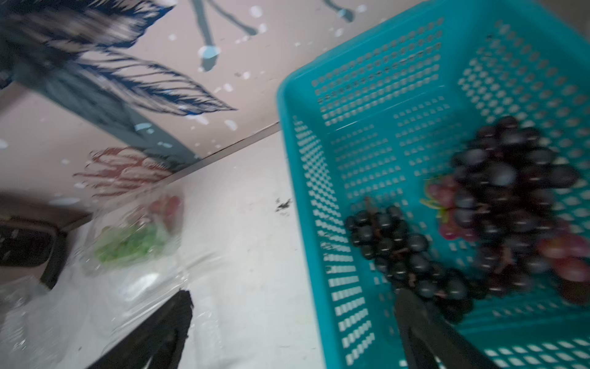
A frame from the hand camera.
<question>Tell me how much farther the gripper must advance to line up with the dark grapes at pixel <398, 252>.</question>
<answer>roughly 0.108 m</answer>
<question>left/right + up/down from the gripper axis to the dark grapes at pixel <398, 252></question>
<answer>right by 0.113 m, down by 0.076 m</answer>
